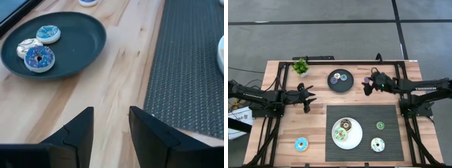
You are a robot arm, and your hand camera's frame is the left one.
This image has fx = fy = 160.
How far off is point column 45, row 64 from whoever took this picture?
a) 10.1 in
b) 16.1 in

a

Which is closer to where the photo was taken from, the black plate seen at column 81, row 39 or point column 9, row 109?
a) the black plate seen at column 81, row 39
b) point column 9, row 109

b

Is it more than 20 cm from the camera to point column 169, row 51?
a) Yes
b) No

a

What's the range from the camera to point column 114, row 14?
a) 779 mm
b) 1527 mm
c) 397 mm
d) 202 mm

c

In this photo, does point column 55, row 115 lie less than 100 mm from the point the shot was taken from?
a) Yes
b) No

b

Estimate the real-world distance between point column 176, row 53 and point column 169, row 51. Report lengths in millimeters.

11 mm.

